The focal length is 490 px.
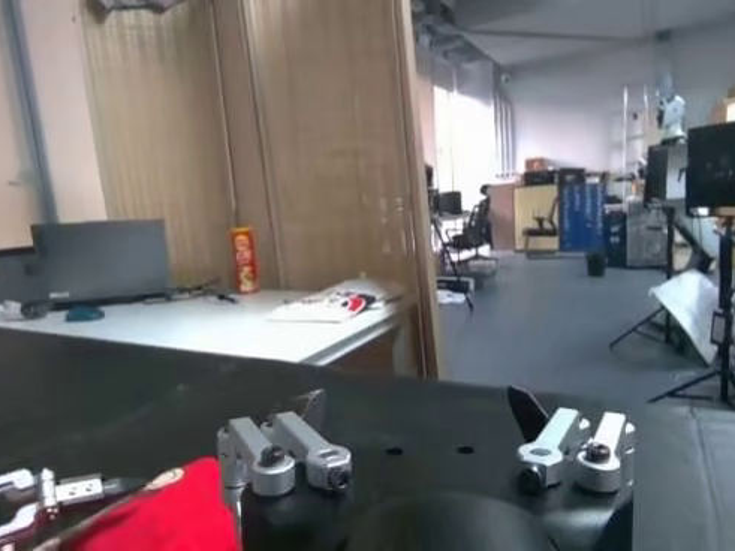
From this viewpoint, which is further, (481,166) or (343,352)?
(481,166)

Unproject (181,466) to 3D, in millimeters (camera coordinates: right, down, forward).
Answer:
(-194, 200, 521)

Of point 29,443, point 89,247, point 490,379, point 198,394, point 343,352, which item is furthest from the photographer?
point 490,379

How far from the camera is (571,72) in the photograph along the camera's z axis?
20.410 ft

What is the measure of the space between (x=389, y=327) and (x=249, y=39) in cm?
104.3

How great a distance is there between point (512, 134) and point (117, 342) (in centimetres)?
638.2

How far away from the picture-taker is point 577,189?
6471 mm

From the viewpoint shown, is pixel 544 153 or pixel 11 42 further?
pixel 544 153

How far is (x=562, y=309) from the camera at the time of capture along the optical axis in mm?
4210

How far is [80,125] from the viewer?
127.77 inches

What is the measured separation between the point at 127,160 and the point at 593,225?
19.885 feet

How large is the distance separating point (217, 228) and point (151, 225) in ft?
1.691

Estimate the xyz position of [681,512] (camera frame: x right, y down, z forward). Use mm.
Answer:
(247, 187, 368)

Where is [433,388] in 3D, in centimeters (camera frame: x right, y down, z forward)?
(9.0, 15.3, 66.3)

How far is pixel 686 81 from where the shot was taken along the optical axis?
5806 mm

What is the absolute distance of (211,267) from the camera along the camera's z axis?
2069 mm

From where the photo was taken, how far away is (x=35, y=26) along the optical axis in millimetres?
3024

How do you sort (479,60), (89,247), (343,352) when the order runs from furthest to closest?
(479,60) > (89,247) > (343,352)

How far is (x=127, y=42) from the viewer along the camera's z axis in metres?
1.849

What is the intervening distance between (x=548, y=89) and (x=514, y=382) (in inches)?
195.36

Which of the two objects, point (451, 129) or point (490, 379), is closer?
point (490, 379)

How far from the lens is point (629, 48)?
5.956 m

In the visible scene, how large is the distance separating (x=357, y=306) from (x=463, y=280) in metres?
4.217
